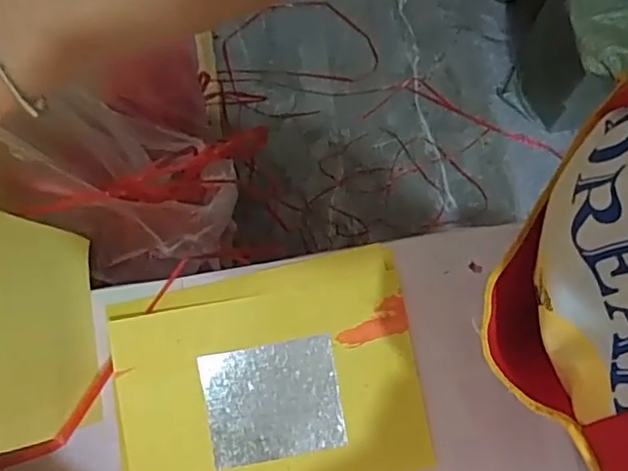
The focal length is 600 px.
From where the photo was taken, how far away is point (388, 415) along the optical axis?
469mm

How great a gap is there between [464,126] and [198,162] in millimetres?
992

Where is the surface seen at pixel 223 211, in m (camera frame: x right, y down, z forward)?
(-0.083, -0.023, 0.590)

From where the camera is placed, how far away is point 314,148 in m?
1.471

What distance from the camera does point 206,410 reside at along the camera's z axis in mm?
482

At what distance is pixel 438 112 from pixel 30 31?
4.231 feet

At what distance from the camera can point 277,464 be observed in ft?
1.542

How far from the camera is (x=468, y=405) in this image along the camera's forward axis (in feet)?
1.553

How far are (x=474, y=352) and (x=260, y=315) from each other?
0.177 m

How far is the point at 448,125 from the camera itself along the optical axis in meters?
1.461

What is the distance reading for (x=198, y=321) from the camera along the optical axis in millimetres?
489

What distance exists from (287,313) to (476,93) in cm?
116.5

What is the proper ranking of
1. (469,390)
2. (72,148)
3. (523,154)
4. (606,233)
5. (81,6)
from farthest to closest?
(523,154), (72,148), (469,390), (81,6), (606,233)

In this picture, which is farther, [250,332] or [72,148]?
[72,148]

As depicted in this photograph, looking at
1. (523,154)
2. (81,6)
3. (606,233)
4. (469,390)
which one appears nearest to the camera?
(606,233)

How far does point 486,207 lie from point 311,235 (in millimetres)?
420

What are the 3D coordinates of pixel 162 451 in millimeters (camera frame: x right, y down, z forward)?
(-112, 165, 469)

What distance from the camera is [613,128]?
241mm

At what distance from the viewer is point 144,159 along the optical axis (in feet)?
1.962

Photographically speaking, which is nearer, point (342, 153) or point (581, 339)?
point (581, 339)

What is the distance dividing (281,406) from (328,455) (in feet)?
0.176

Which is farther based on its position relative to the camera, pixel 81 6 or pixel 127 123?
pixel 127 123

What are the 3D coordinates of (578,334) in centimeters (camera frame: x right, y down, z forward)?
(11.7, 4.4, 25.2)
